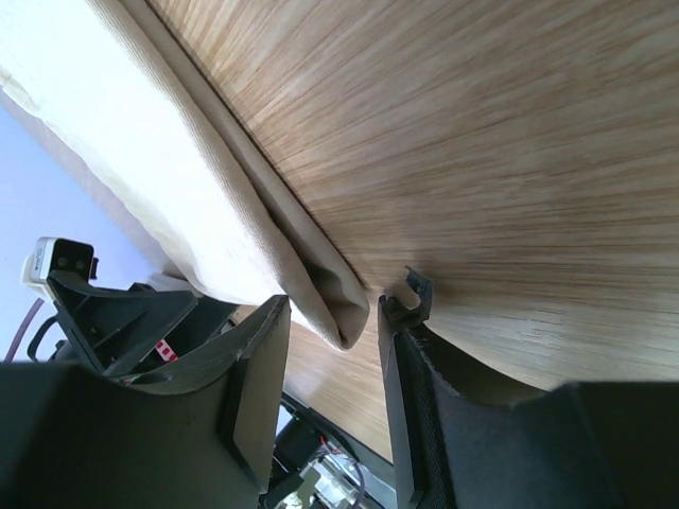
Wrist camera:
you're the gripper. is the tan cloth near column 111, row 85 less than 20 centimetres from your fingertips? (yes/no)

yes

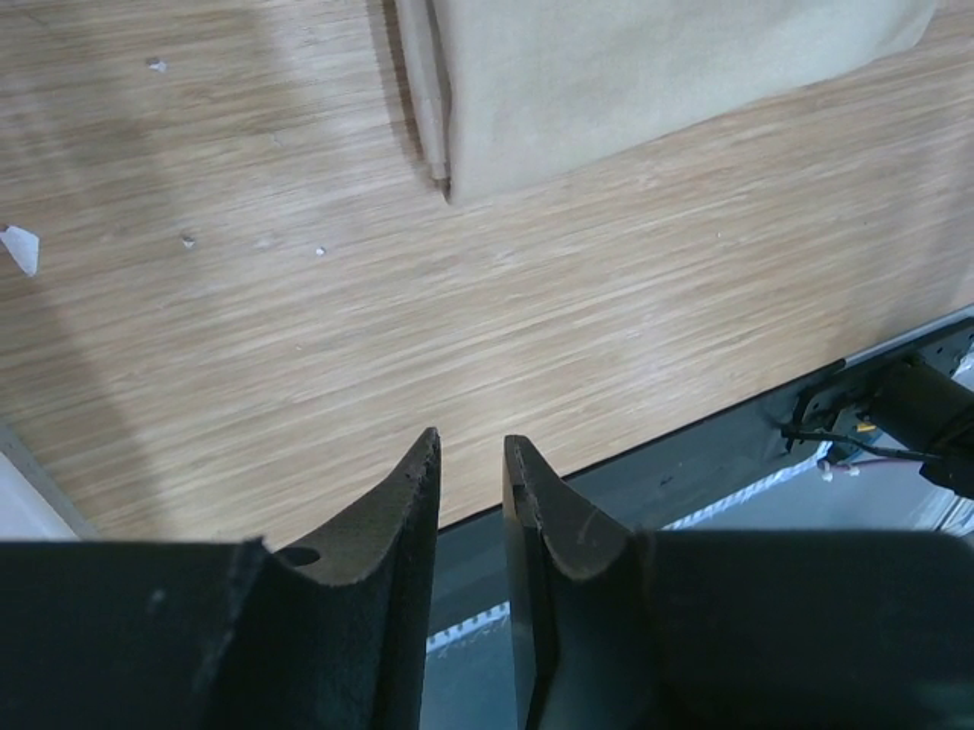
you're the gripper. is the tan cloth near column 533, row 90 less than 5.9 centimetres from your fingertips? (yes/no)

no

